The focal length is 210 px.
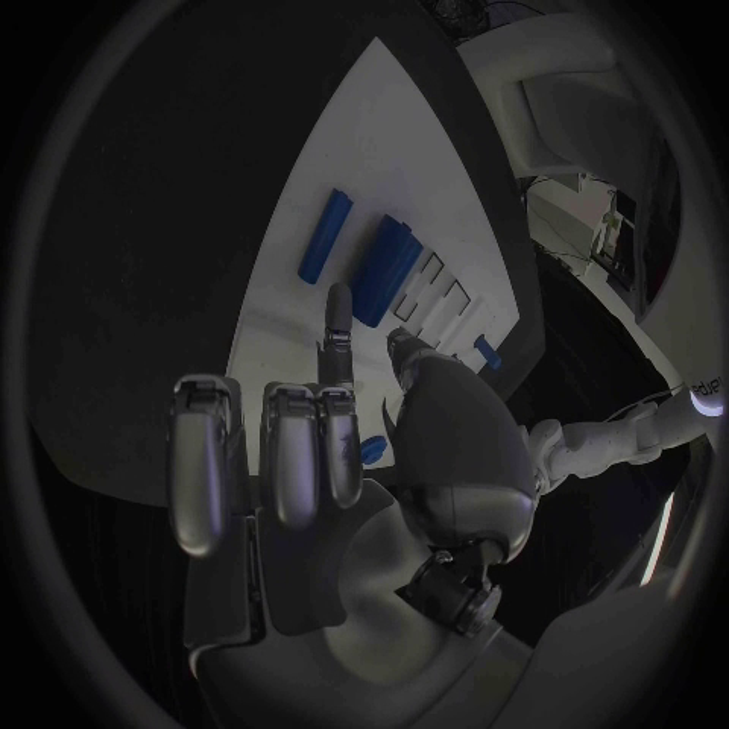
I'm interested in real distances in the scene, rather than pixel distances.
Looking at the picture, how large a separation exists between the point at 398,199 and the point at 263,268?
0.337 ft

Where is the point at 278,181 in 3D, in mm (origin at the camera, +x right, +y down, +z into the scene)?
(-49, -88, 98)

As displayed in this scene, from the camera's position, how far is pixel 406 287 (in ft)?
0.54

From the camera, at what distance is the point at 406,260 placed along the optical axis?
0.398 ft

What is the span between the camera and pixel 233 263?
0.12 meters

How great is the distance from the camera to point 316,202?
4.38 inches

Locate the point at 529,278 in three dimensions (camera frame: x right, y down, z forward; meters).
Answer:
(0.274, -0.110, 0.250)

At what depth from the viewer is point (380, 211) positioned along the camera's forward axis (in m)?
0.13

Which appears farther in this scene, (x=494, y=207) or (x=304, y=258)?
(x=494, y=207)

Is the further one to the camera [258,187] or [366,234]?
[366,234]

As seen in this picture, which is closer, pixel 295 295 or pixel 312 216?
pixel 312 216

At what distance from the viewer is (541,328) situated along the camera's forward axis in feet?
1.31

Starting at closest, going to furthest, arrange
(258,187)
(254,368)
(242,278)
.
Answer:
(258,187), (242,278), (254,368)

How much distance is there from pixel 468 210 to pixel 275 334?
18.7cm

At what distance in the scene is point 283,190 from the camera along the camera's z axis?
100mm

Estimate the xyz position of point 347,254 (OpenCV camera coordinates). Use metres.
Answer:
(-0.009, -0.064, 0.139)

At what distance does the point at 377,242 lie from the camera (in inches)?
4.82

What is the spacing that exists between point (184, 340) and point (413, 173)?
8.01 inches

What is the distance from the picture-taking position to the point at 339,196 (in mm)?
104

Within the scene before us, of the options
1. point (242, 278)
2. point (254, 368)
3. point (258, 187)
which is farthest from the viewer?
point (254, 368)

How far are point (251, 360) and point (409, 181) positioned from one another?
159 mm

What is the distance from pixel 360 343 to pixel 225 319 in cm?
12.0

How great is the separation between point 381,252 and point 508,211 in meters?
0.17
